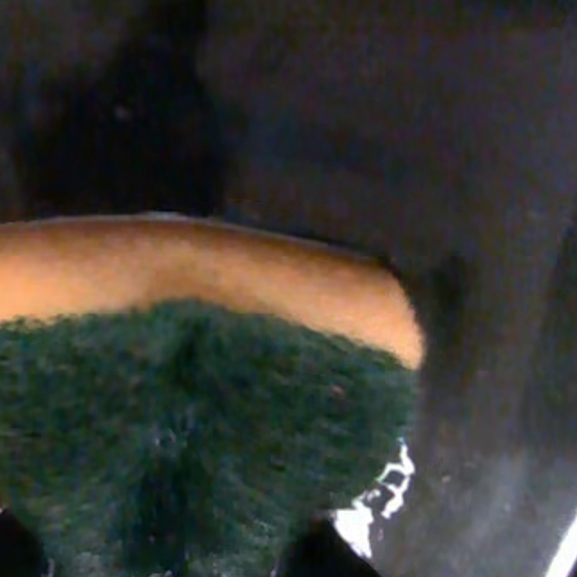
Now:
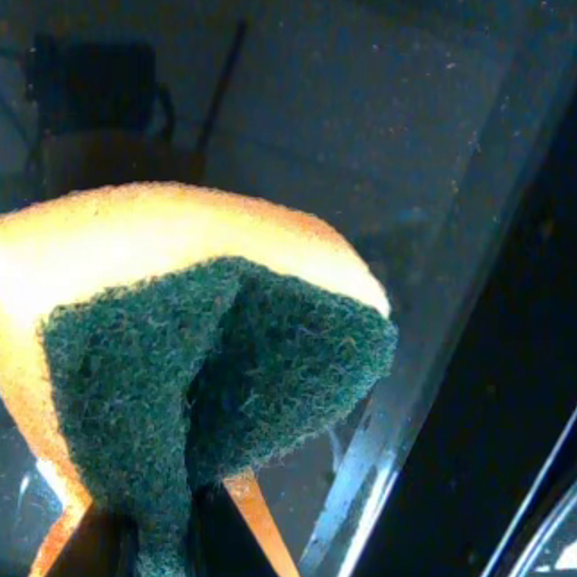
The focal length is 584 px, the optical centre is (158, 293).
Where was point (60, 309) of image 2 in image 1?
moved
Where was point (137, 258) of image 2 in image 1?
moved
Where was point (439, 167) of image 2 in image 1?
out of view
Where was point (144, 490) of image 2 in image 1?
moved
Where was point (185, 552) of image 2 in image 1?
on the gripper
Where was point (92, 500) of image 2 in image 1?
on the gripper
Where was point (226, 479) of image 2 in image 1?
on the gripper
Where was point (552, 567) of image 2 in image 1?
out of view
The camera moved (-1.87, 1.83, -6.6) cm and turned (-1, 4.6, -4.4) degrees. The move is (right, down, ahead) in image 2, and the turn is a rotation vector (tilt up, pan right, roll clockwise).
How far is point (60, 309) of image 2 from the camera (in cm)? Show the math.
Same point in image 1: it moved, so can't triangulate
Estimated depth ≈ 6.7 cm
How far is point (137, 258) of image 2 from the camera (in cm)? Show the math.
Same point in image 1: it moved, so can't triangulate
Estimated depth ≈ 7.1 cm
